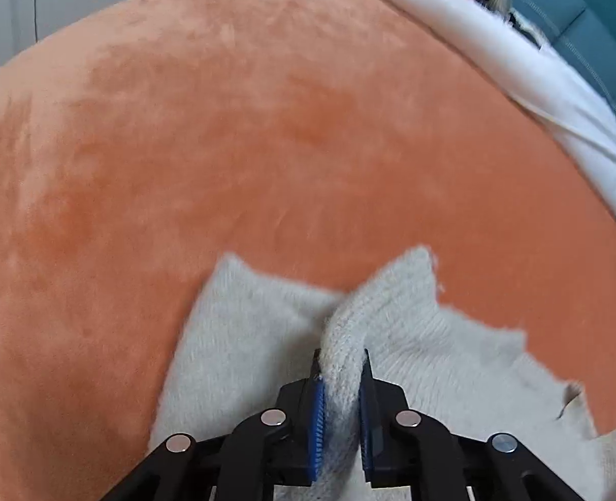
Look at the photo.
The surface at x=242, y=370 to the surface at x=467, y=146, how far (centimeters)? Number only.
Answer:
38.2
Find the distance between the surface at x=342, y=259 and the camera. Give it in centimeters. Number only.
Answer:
19.9
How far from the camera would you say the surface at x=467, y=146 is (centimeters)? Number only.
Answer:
36.1
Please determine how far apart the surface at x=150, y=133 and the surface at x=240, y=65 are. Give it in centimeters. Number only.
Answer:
12.0
